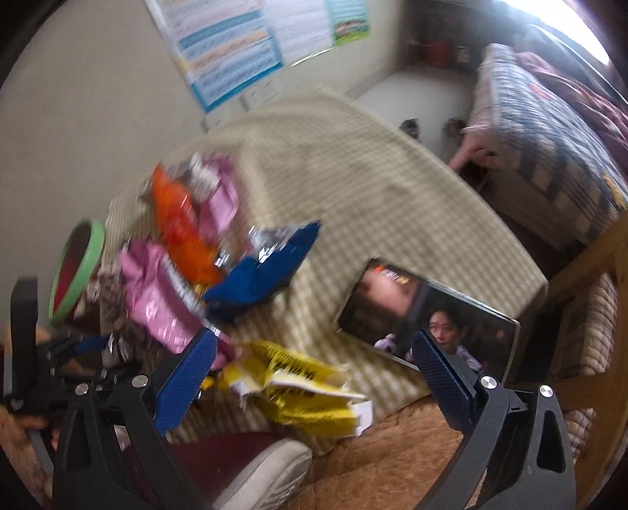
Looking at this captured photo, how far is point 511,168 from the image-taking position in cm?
22.8

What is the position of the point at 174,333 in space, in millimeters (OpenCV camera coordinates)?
(-111, 55, 163)

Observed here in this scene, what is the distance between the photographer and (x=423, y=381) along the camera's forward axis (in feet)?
0.527

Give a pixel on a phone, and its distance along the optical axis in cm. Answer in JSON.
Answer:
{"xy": [424, 314], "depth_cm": 17.8}

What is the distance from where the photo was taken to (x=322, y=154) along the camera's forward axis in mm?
299

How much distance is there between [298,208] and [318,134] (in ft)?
0.485

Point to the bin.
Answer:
(79, 270)

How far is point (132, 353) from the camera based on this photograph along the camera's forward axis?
0.171 metres

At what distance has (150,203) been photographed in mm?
295

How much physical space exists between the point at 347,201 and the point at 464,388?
8.55 inches

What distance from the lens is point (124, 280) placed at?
144mm

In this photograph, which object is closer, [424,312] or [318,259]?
[424,312]

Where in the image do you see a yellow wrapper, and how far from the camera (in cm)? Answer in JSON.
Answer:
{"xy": [302, 388], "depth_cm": 12.7}

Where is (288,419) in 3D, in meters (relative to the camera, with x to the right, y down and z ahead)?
(-0.016, 0.095, 0.126)

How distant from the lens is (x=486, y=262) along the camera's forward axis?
19.3cm

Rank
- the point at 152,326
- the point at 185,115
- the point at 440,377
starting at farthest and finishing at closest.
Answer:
the point at 185,115
the point at 152,326
the point at 440,377

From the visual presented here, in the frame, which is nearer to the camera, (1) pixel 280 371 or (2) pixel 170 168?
(1) pixel 280 371

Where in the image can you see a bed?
(550, 117)

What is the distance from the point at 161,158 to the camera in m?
0.563

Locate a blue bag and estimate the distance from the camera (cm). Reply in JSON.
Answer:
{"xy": [263, 274], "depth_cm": 19.0}

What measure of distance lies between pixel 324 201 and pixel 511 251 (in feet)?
0.705

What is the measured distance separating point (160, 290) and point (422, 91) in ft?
5.657
